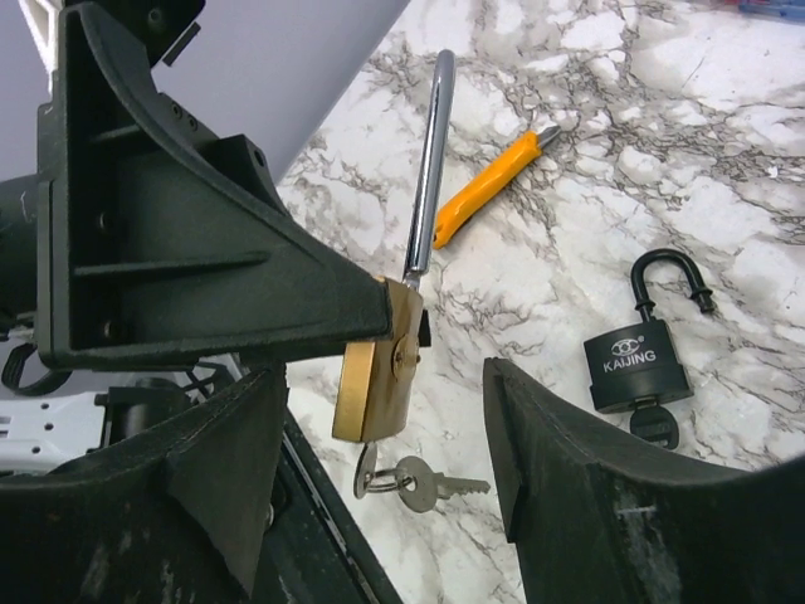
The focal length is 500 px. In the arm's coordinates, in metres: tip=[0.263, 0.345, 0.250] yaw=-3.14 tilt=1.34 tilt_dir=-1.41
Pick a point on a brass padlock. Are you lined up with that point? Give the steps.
Brass padlock: at (379, 370)
Going straight down, the gripper lands at: (387, 370)
Error right in the image ≈ 0.008 m
Error up in the image ≈ -0.005 m
Image right, in the arm's axes = (cos(yaw), sin(yaw)) = (cos(-3.14), sin(-3.14)) = (-1.000, -0.002)
Image up, in the arm's axes = (-sin(yaw), cos(yaw)) = (0.002, -1.000)
Move = error right × image right + error up × image up = 0.008 × (-1.000, -0.002) + (-0.005) × (0.002, -1.000) = (-0.008, 0.005) m
New position = tip + move = (0.263, 0.345) + (-0.008, 0.005) = (0.255, 0.350) m
Distance to move = √((-0.008)² + 0.005²) = 0.009 m
Lined up (within 0.02 m)? 0.009 < 0.02, so yes
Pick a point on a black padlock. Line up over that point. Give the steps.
Black padlock: at (635, 370)
Going straight down, the gripper lands at: (387, 370)
Error right in the image ≈ 0.040 m
Error up in the image ≈ 0.043 m
Image right, in the arm's axes = (cos(yaw), sin(yaw)) = (cos(-3.14), sin(-3.14)) = (-1.000, -0.002)
Image up, in the arm's axes = (-sin(yaw), cos(yaw)) = (0.002, -1.000)
Move = error right × image right + error up × image up = 0.040 × (-1.000, -0.002) + 0.043 × (0.002, -1.000) = (-0.040, -0.043) m
New position = tip + move = (0.263, 0.345) + (-0.040, -0.043) = (0.223, 0.302) m
Distance to move = √((-0.040)² + (-0.043)²) = 0.059 m
Already lined up (within 0.02 m)? 0.059 ≥ 0.02, so no
